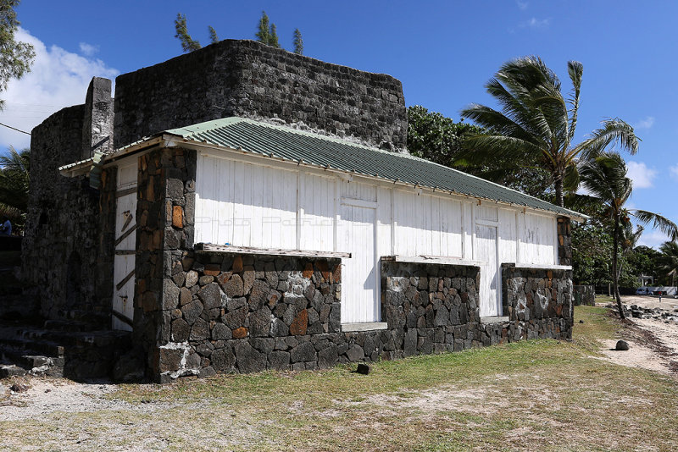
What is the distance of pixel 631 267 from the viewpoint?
49.1 metres

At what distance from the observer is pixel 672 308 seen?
113ft

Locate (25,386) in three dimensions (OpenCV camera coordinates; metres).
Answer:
(-3.95, 2.02, 7.22)

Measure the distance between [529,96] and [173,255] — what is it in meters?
15.6

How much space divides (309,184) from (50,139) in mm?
11816

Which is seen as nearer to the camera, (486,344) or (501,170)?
(486,344)

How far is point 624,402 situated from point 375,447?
14.1 ft

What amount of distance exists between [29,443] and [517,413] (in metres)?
5.32

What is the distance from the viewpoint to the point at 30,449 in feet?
16.6

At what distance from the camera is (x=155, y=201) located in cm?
837

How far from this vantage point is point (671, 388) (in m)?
9.28

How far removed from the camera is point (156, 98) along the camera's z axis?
13.6 metres

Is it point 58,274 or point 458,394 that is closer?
point 458,394

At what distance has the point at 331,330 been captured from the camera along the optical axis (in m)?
9.96

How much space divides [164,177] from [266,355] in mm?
3155

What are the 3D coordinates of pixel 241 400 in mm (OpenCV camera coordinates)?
(-1223, 2205, 7234)

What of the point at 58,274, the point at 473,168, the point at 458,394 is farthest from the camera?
the point at 473,168

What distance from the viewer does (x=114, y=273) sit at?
958 cm

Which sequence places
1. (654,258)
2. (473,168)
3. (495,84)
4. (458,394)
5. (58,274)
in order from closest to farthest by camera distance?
(458,394) < (58,274) < (495,84) < (473,168) < (654,258)

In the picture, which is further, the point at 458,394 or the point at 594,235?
the point at 594,235

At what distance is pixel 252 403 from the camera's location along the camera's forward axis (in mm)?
7121

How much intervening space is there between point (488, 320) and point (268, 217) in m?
6.56

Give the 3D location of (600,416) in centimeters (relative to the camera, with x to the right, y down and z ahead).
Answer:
(316, 231, 695)
